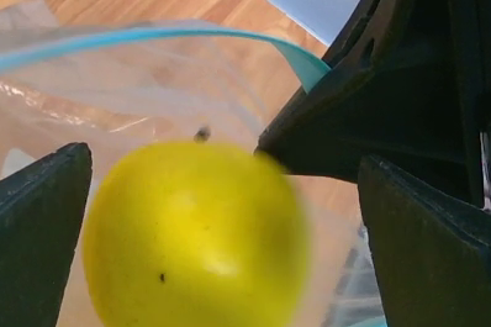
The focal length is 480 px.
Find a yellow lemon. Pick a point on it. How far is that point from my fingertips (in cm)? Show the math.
Where the fingertips would meet: pixel (222, 160), depth ≈ 14.9 cm
Yellow lemon: pixel (196, 238), depth ≈ 14.9 cm
Forward = object depth - fingertip depth = 14.9 - 14.9 = 0.0 cm
Right of the fingertips ≈ -0.8 cm
Down from the fingertips ≈ 2.4 cm
Total distance = √(forward² + right² + down²) = √(0.0² + (-0.8)² + 2.4²) = 2.5 cm
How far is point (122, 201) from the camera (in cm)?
15.6
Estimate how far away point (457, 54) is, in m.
0.108
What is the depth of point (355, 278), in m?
0.451
